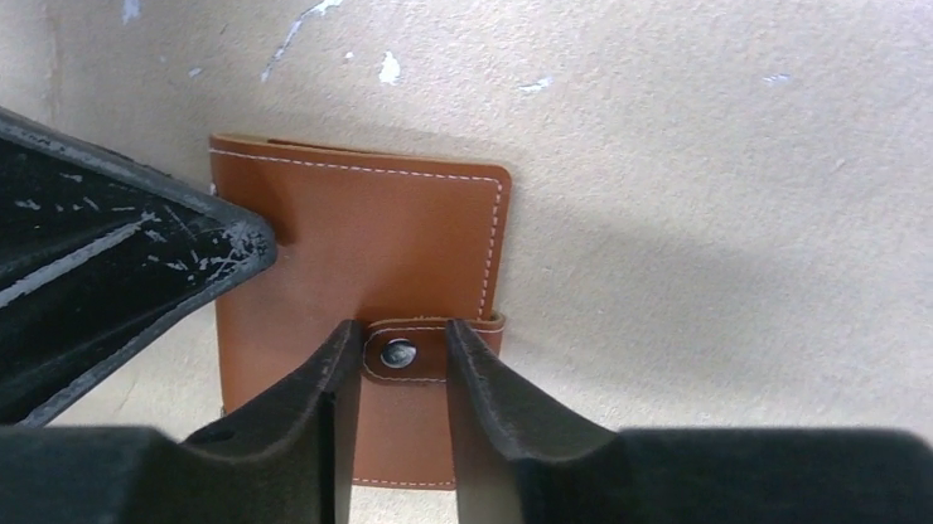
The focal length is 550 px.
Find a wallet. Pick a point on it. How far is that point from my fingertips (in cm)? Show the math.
Where the fingertips would meet: pixel (402, 330), depth ≈ 15.0 cm
Wallet: pixel (388, 221), depth ≈ 14.6 cm
Ahead = object depth - fingertip depth = 14.6 - 15.0 = -0.4 cm
Right of the fingertips ≈ -0.4 cm
Down from the fingertips ≈ -2.9 cm
Distance = √(ahead² + right² + down²) = √((-0.4)² + (-0.4)² + (-2.9)²) = 3.0 cm
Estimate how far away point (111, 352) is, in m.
0.109
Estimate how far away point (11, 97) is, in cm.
15.7
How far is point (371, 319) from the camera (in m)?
0.158
